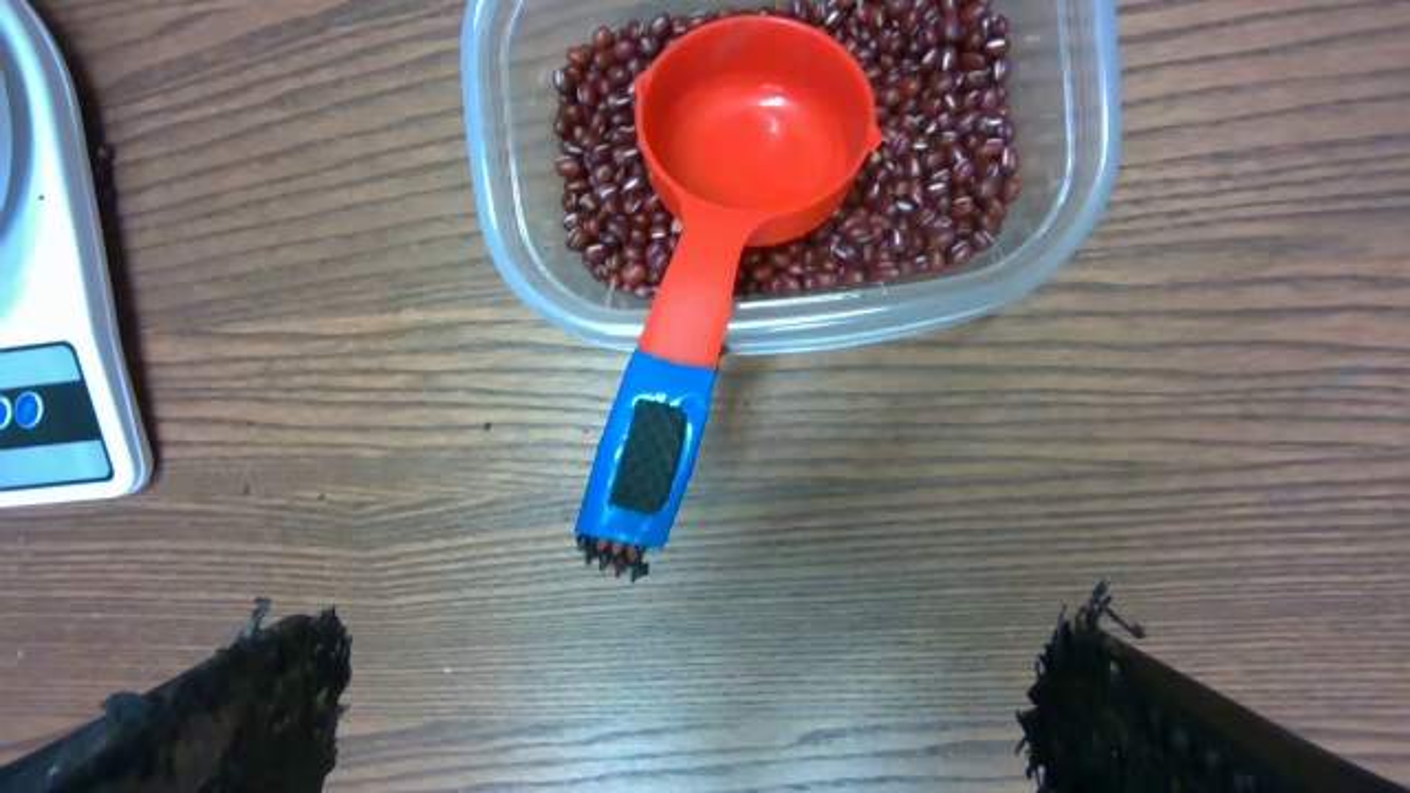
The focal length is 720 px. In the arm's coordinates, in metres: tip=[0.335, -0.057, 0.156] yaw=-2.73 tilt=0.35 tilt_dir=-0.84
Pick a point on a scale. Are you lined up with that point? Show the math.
Scale: pixel (76, 454)
Where the gripper would land: (752, 448)
Gap right in the picture ≈ -0.262 m
Gap up in the picture ≈ -0.009 m
Picture right, in the arm's axes = (cos(yaw), sin(yaw)) = (cos(-2.73), sin(-2.73)) = (-0.916, -0.400)
Picture up, in the arm's axes = (-sin(yaw), cos(yaw)) = (0.400, -0.916)
Move = gap right × picture right + gap up × picture up = -0.262 × (-0.916, -0.400) + (-0.009) × (0.400, -0.916) = (0.236, 0.113) m
Target = tip + move = (0.335, -0.057) + (0.236, 0.113) = (0.571, 0.056) m
Distance to move = √(0.236² + 0.113²) = 0.262 m
Lined up (within 0.02 m)? 0.262 ≥ 0.02, so no
